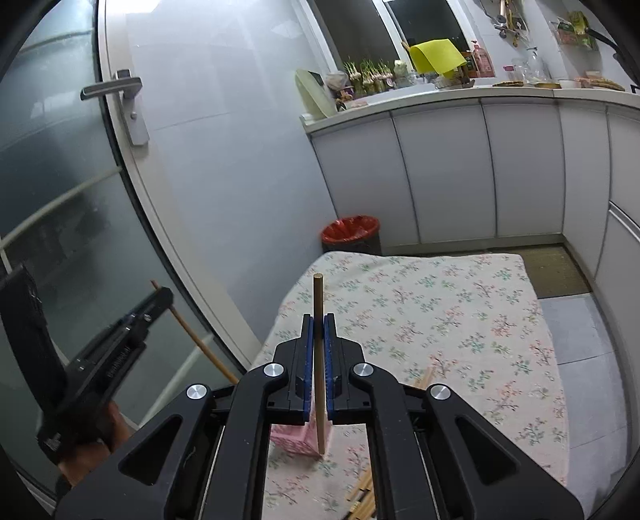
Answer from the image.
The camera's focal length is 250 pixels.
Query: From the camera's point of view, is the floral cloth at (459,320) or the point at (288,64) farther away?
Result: point at (288,64)
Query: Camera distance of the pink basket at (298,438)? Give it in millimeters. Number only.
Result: 245
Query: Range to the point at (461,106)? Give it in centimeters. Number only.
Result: 71.4
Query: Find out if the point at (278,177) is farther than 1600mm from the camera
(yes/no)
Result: no
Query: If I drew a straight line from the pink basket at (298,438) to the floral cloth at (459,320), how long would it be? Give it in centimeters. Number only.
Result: 36.7
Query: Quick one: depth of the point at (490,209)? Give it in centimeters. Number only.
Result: 89.0
